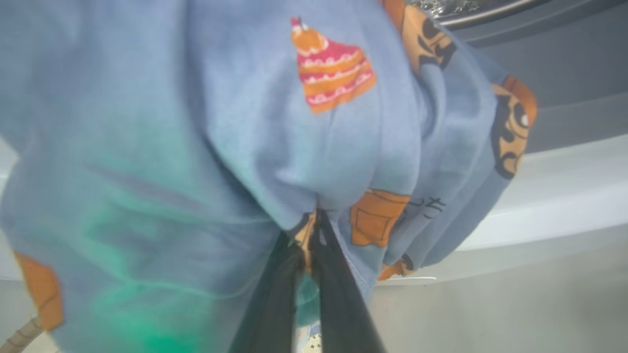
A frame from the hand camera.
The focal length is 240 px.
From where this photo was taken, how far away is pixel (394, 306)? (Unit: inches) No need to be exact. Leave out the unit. 14
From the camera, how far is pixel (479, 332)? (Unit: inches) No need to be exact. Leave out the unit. 15
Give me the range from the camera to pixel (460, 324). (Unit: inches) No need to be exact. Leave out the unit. 15
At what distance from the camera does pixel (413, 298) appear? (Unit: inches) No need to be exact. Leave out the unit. 15
